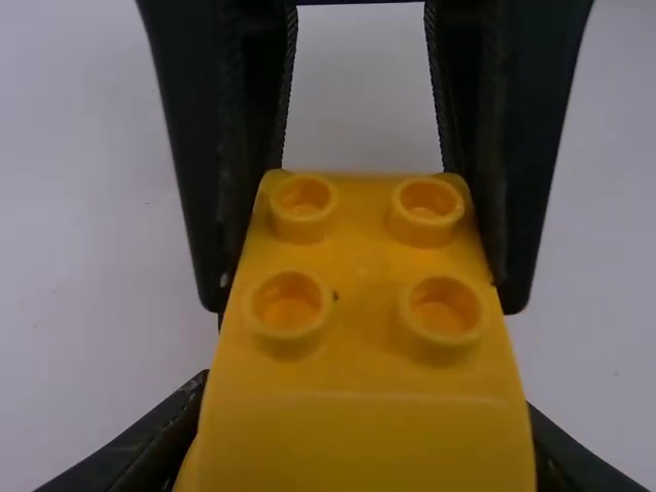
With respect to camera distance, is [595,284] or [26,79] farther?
[26,79]

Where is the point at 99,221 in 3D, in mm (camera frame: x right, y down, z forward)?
(-78, -9, 131)

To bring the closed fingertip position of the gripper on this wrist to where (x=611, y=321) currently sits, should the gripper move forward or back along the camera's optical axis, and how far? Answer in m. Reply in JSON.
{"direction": "forward", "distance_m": 0.023}

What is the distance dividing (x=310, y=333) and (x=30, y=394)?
9.6cm

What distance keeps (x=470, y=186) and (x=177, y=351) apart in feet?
0.284

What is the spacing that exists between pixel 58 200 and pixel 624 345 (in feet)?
0.606

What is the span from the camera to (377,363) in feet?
0.146

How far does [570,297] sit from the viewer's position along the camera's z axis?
0.122 m

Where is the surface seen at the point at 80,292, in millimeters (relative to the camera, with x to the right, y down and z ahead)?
(-75, 13, 116)

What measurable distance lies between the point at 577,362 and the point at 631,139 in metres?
0.112

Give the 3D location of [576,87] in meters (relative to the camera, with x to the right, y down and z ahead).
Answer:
(0.114, -0.077, 0.188)

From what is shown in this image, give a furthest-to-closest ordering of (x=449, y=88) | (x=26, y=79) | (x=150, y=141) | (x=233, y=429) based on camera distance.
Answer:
(x=26, y=79), (x=150, y=141), (x=449, y=88), (x=233, y=429)

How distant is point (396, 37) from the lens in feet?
0.683

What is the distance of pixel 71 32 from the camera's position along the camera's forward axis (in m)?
0.199

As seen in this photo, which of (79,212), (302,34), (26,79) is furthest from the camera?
(302,34)

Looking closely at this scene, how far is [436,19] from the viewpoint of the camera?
0.088 metres

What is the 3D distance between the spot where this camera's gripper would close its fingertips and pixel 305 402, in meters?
0.055

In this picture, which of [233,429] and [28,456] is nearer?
[233,429]

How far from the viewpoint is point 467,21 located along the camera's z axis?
8.4 centimetres

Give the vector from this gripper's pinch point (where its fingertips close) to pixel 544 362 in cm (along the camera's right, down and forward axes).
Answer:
(5.7, -0.3, 1.5)

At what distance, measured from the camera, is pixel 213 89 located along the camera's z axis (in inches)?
1.88

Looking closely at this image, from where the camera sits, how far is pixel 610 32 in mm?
221

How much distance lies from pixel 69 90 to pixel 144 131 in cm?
4.7

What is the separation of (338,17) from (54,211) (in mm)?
172

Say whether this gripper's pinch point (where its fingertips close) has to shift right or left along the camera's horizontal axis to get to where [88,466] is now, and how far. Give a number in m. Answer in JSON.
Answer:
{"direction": "left", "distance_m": 0.034}

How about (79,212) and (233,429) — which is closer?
(233,429)

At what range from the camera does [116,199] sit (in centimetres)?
13.7
